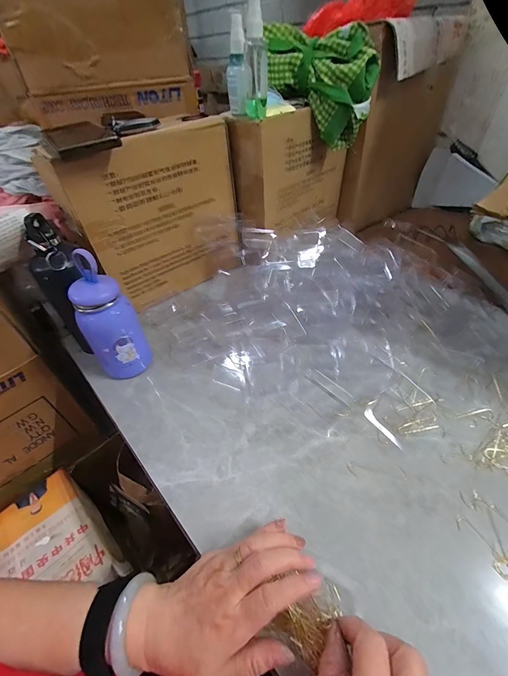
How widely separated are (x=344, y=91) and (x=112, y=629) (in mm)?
757

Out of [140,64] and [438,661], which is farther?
[140,64]

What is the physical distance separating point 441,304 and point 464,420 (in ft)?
0.737

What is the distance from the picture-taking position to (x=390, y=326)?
48.2 cm

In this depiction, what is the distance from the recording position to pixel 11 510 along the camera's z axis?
23.30 inches

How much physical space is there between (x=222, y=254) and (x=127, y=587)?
0.536m

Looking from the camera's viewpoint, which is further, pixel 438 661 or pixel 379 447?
pixel 379 447

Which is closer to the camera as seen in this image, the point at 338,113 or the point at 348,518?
the point at 348,518

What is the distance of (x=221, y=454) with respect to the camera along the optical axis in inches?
14.41

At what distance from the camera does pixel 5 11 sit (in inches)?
19.78

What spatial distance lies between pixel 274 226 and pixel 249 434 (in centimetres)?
41.5

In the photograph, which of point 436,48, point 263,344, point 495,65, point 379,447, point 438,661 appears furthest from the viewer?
point 495,65

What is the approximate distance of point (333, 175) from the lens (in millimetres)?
672

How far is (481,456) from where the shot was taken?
0.345m

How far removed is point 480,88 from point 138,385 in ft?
3.355

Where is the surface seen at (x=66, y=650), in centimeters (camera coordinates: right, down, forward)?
(-15.2, 25.4, 23.9)

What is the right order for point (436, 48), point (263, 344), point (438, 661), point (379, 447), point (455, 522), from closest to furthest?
point (438, 661) < point (455, 522) < point (379, 447) < point (263, 344) < point (436, 48)

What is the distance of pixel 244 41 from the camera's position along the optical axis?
0.439 meters

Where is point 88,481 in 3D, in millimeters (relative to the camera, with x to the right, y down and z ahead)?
(-431, 373, 766)

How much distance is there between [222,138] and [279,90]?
0.158 m

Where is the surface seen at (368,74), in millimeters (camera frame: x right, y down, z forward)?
(189, -437, 489)

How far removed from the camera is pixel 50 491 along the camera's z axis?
615mm

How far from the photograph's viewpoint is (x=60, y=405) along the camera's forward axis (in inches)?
24.37
